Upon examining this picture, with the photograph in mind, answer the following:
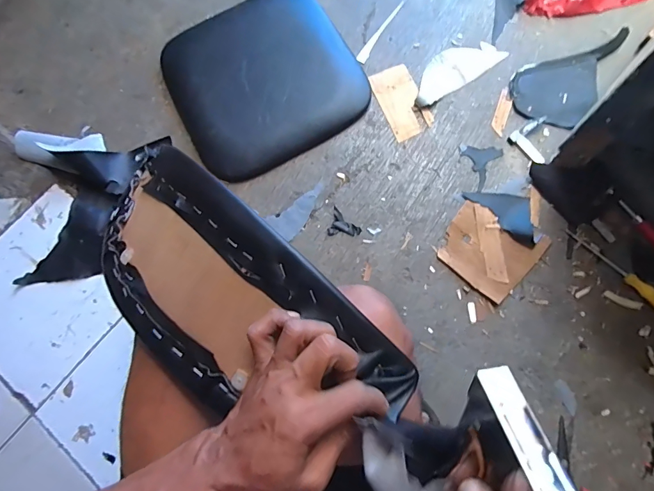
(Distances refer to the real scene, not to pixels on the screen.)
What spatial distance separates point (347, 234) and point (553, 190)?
1.256 feet

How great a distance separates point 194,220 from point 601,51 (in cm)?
82.7

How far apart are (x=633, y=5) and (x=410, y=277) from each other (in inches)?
28.81

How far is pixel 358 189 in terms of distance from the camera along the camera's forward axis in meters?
0.733

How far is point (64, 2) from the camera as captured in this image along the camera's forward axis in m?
0.894

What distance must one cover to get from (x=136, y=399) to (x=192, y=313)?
0.400 ft

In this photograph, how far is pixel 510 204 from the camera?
68.5 centimetres

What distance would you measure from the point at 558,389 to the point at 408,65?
653 mm

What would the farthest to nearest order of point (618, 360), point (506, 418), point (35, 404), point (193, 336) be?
1. point (35, 404)
2. point (618, 360)
3. point (193, 336)
4. point (506, 418)

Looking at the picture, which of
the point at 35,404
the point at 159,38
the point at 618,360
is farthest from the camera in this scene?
the point at 159,38

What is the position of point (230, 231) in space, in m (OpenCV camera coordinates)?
(-0.084, -0.013, 0.346)

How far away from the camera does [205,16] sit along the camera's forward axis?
850 millimetres

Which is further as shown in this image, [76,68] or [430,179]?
[76,68]

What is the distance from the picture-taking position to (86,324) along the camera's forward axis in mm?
720

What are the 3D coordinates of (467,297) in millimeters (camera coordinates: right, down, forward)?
(245, 88, 668)

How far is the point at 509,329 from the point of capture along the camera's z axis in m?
0.655

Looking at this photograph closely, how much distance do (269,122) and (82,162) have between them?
363 millimetres

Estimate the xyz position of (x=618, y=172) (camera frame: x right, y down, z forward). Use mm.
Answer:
(510, -127, 644)

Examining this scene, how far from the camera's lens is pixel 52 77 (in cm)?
84.4

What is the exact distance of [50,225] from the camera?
762 mm

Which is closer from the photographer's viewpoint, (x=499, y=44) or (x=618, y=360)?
(x=618, y=360)

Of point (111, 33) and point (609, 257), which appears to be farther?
point (111, 33)

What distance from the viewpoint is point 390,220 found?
712 millimetres
